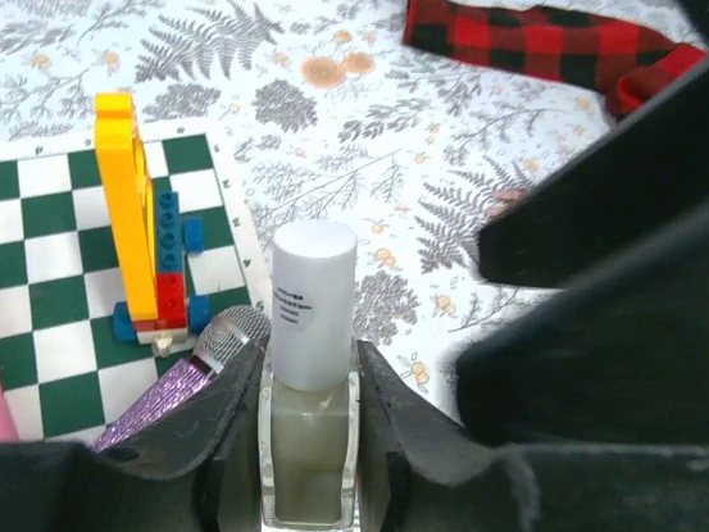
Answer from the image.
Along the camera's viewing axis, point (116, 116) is 9.7 in out.
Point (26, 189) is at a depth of 15.9 in.
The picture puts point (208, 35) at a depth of 20.6 in.
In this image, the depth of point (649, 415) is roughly 2.5 in.
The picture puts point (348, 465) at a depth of 4.3 in.
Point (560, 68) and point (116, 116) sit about 19.2 in from each other.
